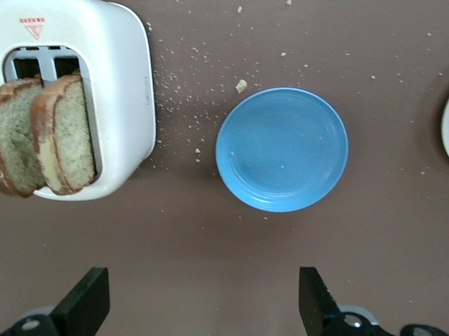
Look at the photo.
Is the toaster located up or down from the blue plate seen at (283, 144), as seen in the picture?
Answer:
up
Against the toaster, is the blue plate seen at (283, 144) nearer to or farther from the camera? Reply closer or farther.
Answer:
farther
Say left or right: where is the gripper relative to the toaster in the picture?
Answer:
right
Which sideways direction is toward the blue plate seen at (283, 144) for the gripper, left or right?
Answer:
right
